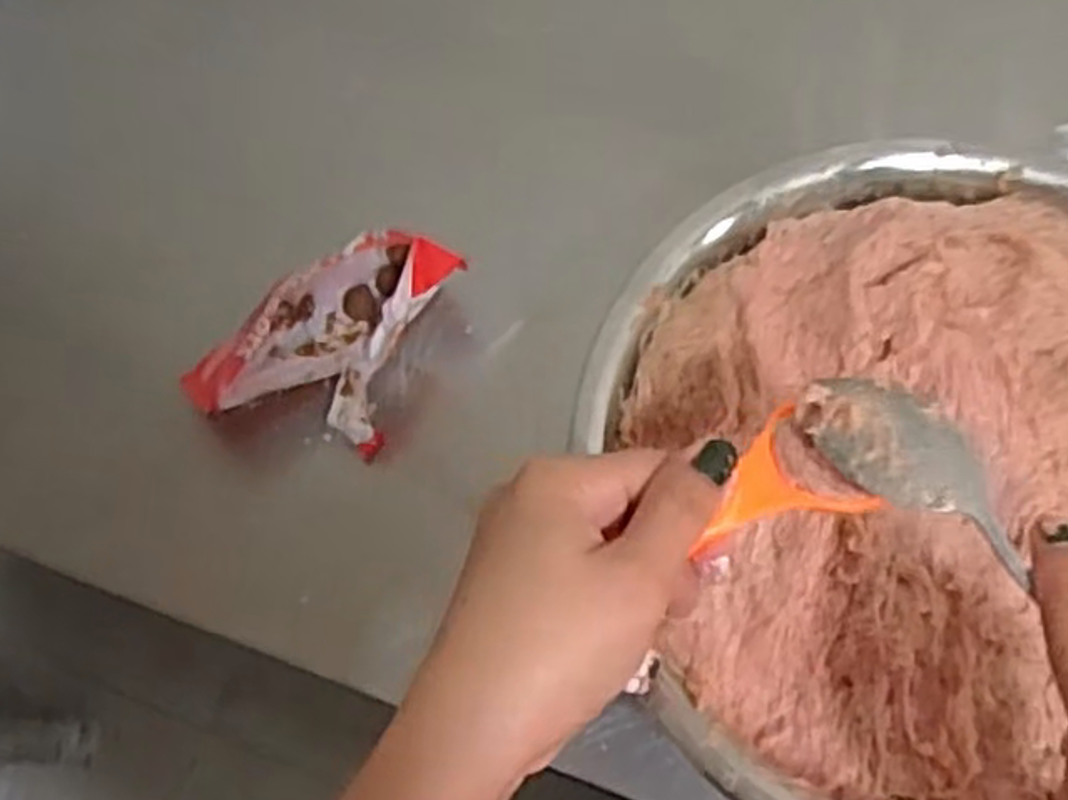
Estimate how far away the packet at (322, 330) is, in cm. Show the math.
Endpoints: (183, 389), (465, 262)
Actual span ≈ 15.4 cm
Span in the image = √((465 − 183)² + (389 − 262)²) = 309 px
Focal length ≈ 1100 px
Depth = focal length × actual span / span in the image = 1100 × 15.4 / 309 = 54.8 cm
